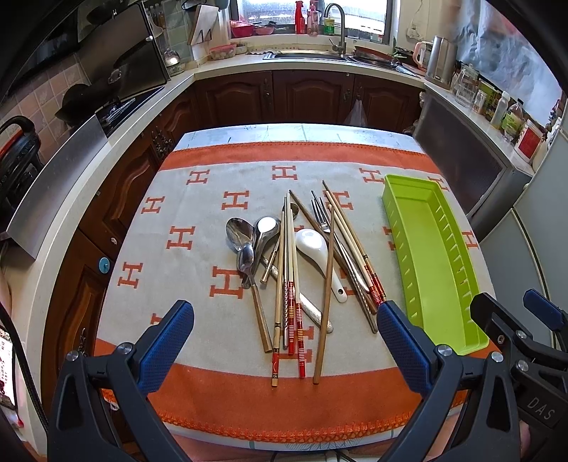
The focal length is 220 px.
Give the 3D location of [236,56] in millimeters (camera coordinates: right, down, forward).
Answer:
(-254, -1025, 870)

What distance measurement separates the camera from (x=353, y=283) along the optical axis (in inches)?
10.66

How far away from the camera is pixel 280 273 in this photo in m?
0.28

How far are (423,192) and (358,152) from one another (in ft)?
0.56

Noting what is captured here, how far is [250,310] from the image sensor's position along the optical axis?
264 mm

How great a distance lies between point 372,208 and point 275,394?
12.48 inches

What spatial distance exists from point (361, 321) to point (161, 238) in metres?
0.33

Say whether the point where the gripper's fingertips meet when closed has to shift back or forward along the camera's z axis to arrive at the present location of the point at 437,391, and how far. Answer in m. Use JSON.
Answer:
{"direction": "back", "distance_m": 0.088}

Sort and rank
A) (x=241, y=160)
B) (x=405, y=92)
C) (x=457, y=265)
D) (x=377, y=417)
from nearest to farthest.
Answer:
(x=377, y=417) < (x=457, y=265) < (x=241, y=160) < (x=405, y=92)

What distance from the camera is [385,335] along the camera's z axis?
3.79 inches

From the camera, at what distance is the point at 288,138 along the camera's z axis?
48.2cm

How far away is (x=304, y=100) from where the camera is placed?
84.9 centimetres

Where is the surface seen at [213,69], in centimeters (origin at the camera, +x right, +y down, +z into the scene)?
(-30.0, -75.0, 69.7)

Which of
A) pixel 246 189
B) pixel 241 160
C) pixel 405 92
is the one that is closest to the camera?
pixel 246 189

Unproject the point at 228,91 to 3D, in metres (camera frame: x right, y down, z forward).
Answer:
(-0.244, -0.678, 0.795)

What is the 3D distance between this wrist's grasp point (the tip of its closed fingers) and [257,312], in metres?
0.14

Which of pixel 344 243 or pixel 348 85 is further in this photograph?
pixel 348 85

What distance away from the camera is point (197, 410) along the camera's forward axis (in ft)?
0.62

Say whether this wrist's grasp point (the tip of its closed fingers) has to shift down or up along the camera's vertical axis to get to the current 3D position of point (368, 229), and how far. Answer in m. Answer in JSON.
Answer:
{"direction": "up", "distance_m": 0.054}

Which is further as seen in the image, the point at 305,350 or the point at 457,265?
the point at 457,265

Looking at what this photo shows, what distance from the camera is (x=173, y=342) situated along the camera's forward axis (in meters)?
0.08

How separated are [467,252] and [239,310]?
34.1 centimetres

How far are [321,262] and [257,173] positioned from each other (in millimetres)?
222

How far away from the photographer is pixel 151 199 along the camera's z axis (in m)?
0.38

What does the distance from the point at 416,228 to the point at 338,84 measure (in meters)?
0.81

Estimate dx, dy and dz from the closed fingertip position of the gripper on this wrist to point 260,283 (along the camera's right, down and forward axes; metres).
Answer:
(-0.029, 0.021, 0.153)

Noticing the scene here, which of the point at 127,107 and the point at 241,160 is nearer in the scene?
the point at 241,160
